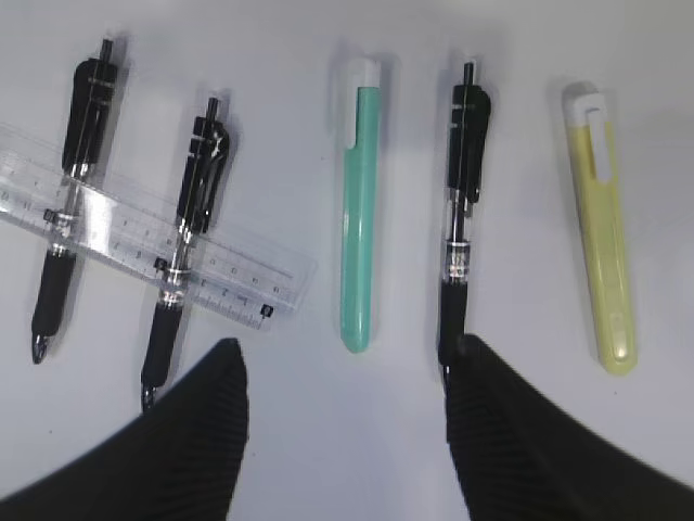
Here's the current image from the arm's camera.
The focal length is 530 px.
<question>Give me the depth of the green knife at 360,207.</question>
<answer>22.6 centimeters</answer>
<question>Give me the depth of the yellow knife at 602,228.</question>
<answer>22.9 centimeters</answer>
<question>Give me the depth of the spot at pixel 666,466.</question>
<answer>26.2 centimeters</answer>
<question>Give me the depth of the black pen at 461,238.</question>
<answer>23.2 centimeters</answer>
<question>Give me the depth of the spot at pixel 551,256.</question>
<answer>24.2 centimeters</answer>
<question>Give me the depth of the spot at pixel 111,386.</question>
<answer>25.7 centimeters</answer>
